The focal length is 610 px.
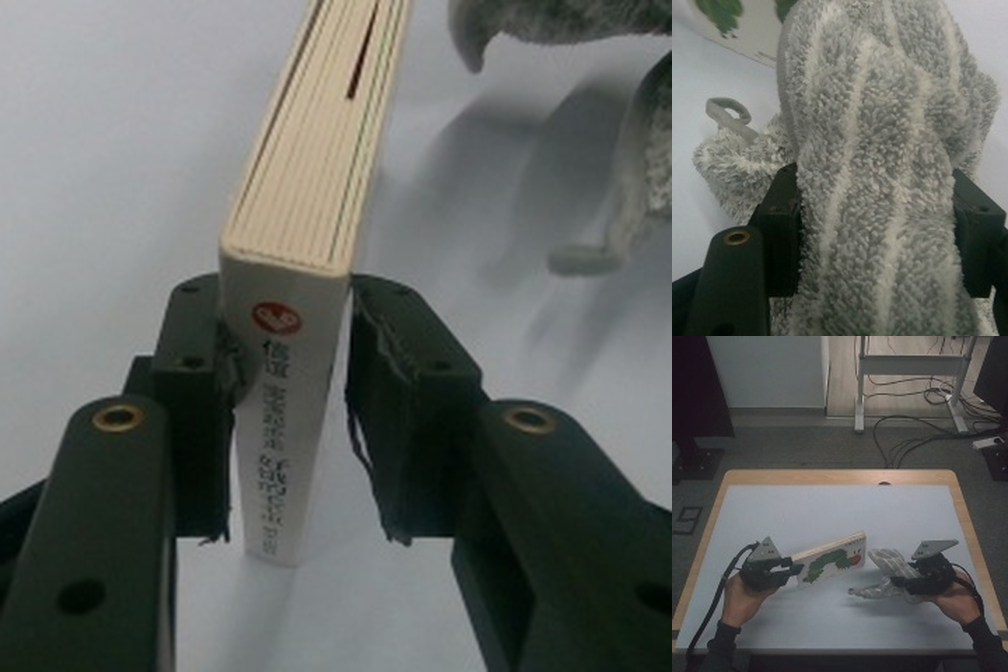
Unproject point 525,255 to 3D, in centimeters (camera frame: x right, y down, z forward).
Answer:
(7.5, -3.2, 25.8)

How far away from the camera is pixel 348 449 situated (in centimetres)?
19.8

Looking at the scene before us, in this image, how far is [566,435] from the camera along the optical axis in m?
0.08

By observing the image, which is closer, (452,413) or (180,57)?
(452,413)

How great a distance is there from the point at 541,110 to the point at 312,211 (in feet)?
0.90

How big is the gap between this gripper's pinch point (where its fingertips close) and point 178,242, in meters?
0.14

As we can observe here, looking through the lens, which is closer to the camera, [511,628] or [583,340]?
[511,628]

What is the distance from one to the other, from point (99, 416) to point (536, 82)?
1.057 feet

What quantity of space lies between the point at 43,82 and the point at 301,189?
0.26 metres

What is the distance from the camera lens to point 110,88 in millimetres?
285

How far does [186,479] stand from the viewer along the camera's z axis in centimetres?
8.2

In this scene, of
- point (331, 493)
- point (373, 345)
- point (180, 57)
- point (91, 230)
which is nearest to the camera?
point (373, 345)

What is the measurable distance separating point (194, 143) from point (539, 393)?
0.18m

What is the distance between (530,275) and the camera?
0.829ft

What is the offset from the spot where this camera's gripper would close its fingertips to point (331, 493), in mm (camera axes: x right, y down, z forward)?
(4, 47, 78)

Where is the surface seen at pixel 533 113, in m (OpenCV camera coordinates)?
(0.096, -0.110, 0.315)

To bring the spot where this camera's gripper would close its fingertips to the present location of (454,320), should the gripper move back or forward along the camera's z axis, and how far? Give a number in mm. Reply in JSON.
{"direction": "forward", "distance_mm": 123}

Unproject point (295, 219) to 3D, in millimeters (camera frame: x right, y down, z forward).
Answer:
(-6, -16, 81)

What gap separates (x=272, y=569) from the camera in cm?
17.4

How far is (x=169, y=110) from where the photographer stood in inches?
11.07

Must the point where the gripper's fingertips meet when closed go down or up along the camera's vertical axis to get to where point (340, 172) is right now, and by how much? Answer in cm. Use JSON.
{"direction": "up", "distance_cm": 2.5}

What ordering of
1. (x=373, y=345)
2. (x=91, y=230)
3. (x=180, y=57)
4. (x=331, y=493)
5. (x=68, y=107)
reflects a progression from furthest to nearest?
(x=180, y=57) > (x=68, y=107) > (x=91, y=230) > (x=331, y=493) > (x=373, y=345)

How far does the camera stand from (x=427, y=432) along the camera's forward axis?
8.3 cm

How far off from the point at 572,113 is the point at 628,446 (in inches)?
7.11

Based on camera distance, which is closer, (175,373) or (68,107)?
(175,373)

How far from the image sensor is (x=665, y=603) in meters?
0.06

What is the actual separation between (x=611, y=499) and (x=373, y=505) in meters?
0.13
